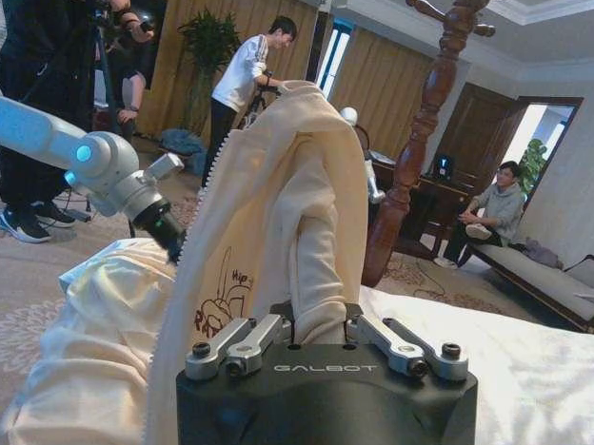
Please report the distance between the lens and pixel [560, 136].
roughly 415.4 centimeters
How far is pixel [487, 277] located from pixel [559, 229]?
roughly 85.7 centimeters
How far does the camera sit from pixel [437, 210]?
roughly 390.5 centimeters
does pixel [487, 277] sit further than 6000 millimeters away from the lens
no
